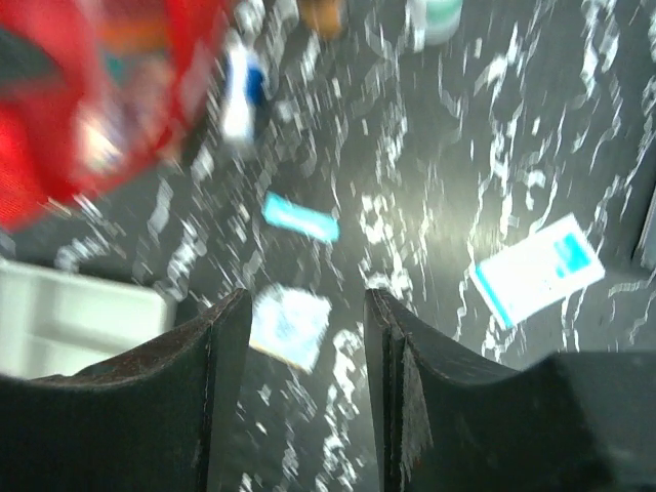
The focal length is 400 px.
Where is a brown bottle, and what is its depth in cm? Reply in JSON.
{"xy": [324, 15], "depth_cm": 35.7}
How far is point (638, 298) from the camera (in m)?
0.349
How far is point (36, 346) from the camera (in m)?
0.436
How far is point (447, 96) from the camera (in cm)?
38.0
